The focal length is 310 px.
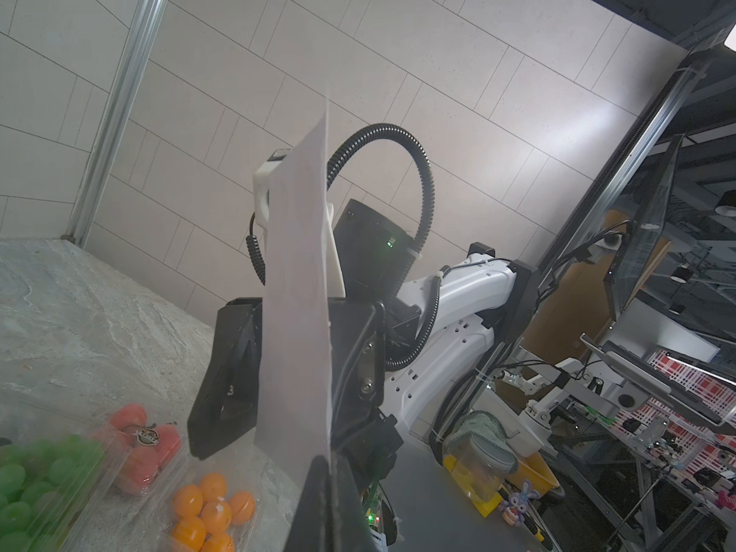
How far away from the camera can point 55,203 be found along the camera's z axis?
588 millimetres

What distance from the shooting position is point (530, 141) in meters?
0.695

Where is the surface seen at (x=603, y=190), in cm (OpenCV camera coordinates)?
(44.8, -15.2, 66.8)

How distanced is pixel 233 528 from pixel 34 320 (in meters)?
0.409

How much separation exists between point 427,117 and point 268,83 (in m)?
0.344

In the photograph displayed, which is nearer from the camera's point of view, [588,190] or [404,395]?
[404,395]

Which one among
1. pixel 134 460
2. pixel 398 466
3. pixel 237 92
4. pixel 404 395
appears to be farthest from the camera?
pixel 237 92

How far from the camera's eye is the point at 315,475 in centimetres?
7.9

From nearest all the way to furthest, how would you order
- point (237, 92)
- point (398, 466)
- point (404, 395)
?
point (404, 395) < point (398, 466) < point (237, 92)

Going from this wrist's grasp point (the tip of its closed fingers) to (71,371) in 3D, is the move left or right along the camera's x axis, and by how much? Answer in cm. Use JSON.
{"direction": "left", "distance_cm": 38.5}

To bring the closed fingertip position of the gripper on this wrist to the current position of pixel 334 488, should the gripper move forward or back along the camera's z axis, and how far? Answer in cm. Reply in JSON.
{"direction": "back", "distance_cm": 1.7}

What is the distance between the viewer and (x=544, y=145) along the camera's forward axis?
27.47 inches

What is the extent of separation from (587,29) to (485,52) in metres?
0.187

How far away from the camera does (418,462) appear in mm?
648

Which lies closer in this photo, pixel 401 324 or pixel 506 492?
pixel 401 324

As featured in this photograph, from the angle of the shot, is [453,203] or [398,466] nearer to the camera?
[398,466]

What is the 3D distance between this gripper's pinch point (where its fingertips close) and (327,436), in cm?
0.7

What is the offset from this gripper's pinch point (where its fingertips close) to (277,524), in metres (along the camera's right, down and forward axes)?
(-0.099, 0.228, 0.259)

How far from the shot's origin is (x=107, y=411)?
34.4 cm

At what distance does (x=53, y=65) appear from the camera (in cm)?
49.2

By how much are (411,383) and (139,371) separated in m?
0.409

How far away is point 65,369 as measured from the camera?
1.172 feet

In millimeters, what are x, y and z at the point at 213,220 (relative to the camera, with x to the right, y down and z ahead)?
(-365, -121, 686)

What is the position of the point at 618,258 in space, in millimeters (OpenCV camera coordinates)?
(372, -23, 518)

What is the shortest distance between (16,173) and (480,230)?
920 mm

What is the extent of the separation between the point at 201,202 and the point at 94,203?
0.254 m

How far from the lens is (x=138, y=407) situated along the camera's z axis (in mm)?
333
